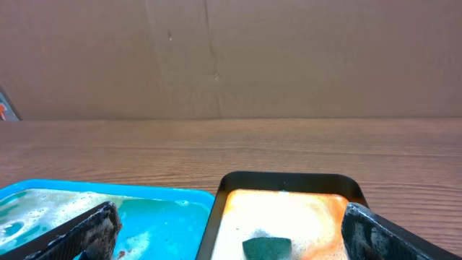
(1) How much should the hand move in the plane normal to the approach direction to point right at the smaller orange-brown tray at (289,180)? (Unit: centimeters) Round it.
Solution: Right 9 centimeters / down 14 centimeters.
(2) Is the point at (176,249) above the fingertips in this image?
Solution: No.
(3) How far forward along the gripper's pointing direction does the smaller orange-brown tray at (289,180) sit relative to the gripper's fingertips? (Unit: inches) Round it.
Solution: 8 inches.
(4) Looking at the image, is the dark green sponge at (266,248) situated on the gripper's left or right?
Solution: Right.
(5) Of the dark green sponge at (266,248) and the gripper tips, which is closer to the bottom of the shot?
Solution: The dark green sponge at (266,248).
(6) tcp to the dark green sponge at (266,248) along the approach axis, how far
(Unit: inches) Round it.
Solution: 4 inches.
